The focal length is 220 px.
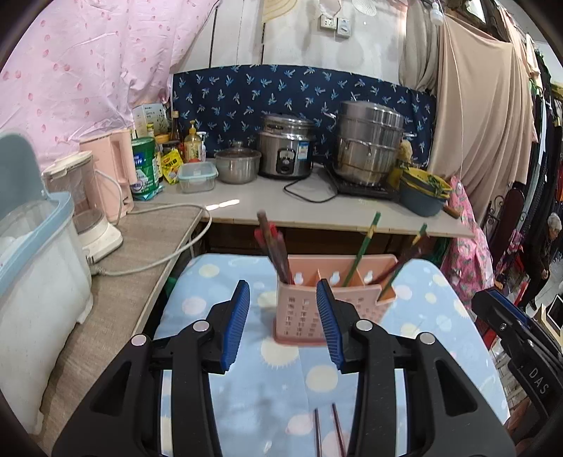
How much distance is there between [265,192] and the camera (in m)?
0.767

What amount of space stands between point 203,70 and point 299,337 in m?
1.173

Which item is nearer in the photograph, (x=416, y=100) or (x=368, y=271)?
(x=368, y=271)

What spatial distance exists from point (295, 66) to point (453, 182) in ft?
3.443

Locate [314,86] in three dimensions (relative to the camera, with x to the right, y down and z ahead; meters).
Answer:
(0.158, -0.690, 0.883)

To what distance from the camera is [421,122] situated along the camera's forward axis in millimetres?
882

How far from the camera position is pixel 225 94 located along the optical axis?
0.907 meters

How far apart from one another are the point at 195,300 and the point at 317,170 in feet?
2.900

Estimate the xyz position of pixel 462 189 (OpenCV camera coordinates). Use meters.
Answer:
(0.985, -0.209, 0.862)

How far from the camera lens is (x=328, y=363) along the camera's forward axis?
29.3 cm

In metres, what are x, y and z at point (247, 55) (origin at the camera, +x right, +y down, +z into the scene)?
(-0.183, -0.920, 0.871)

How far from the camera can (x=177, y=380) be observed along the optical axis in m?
0.047

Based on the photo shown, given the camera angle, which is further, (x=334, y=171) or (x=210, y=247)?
(x=334, y=171)

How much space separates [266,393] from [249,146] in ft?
3.552

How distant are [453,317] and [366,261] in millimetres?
307

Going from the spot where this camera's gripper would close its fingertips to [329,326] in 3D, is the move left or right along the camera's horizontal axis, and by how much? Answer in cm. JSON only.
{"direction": "right", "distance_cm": 2.1}

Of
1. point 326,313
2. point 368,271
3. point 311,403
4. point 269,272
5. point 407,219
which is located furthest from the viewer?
point 407,219

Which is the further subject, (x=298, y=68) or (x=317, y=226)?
(x=298, y=68)

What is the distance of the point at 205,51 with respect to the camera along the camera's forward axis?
0.833 meters

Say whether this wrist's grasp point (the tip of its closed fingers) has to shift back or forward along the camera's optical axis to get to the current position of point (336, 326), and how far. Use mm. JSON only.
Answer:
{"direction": "back", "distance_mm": 53}

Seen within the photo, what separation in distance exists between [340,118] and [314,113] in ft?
0.884

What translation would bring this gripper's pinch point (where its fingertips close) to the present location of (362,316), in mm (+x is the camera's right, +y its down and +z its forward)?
(123, 100, 163)

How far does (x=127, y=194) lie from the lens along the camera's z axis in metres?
0.500

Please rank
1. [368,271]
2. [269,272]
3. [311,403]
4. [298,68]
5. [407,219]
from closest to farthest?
[311,403] → [368,271] → [269,272] → [407,219] → [298,68]

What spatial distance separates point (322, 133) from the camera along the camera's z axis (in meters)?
1.030

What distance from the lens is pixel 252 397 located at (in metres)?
0.238

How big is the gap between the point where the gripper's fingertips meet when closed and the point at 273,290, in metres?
0.311
